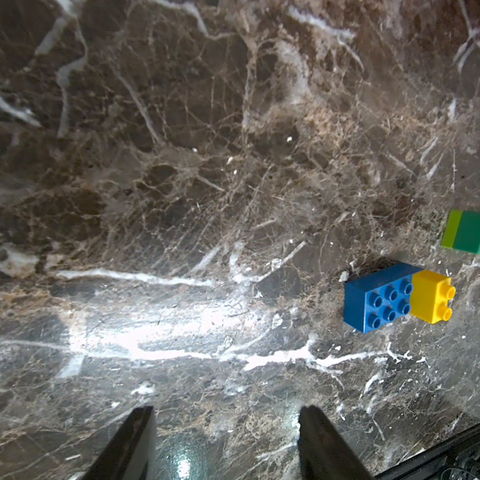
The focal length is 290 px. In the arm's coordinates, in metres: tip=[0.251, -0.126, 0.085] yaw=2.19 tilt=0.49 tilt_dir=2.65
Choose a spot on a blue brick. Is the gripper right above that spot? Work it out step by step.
Blue brick: pixel (376, 295)
Spot straight below the gripper: (166, 320)
Gap right in the picture ≈ 0.144 m
Gap up in the picture ≈ -0.003 m
Picture right, in the arm's axes = (cos(yaw), sin(yaw)) = (cos(2.19), sin(2.19)) = (-0.580, 0.814)
Picture up, in the arm's axes = (-sin(yaw), cos(yaw)) = (-0.814, -0.580)
Move = gap right × picture right + gap up × picture up = 0.144 × (-0.580, 0.814) + (-0.003) × (-0.814, -0.580) = (-0.081, 0.119) m
Goal = tip + move = (0.251, -0.126) + (-0.081, 0.119) = (0.170, -0.007) m
Length of the move = √((-0.081)² + 0.119²) = 0.144 m
Lined up (within 0.02 m)? 0.144 ≥ 0.02, so no
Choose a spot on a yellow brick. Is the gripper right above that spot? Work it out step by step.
Yellow brick: pixel (433, 290)
Spot straight below the gripper: (166, 320)
Gap right in the picture ≈ 0.184 m
Gap up in the picture ≈ -0.001 m
Picture right, in the arm's axes = (cos(yaw), sin(yaw)) = (cos(2.19), sin(2.19)) = (-0.580, 0.814)
Picture up, in the arm's axes = (-sin(yaw), cos(yaw)) = (-0.814, -0.580)
Move = gap right × picture right + gap up × picture up = 0.184 × (-0.580, 0.814) + (-0.001) × (-0.814, -0.580) = (-0.106, 0.150) m
Goal = tip + move = (0.251, -0.126) + (-0.106, 0.150) = (0.145, 0.024) m
Length of the move = √((-0.106)² + 0.150²) = 0.184 m
Lined up (within 0.02 m)? 0.184 ≥ 0.02, so no
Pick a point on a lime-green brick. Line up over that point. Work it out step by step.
Lime-green brick: pixel (453, 220)
Spot straight below the gripper: (166, 320)
Gap right in the picture ≈ 0.254 m
Gap up in the picture ≈ 0.039 m
Picture right, in the arm's axes = (cos(yaw), sin(yaw)) = (cos(2.19), sin(2.19)) = (-0.580, 0.814)
Picture up, in the arm's axes = (-sin(yaw), cos(yaw)) = (-0.814, -0.580)
Move = gap right × picture right + gap up × picture up = 0.254 × (-0.580, 0.814) + 0.039 × (-0.814, -0.580) = (-0.179, 0.184) m
Goal = tip + move = (0.251, -0.126) + (-0.179, 0.184) = (0.072, 0.058) m
Length of the move = √((-0.179)² + 0.184²) = 0.257 m
Lined up to begin with (within 0.02 m)? 0.257 ≥ 0.02, so no
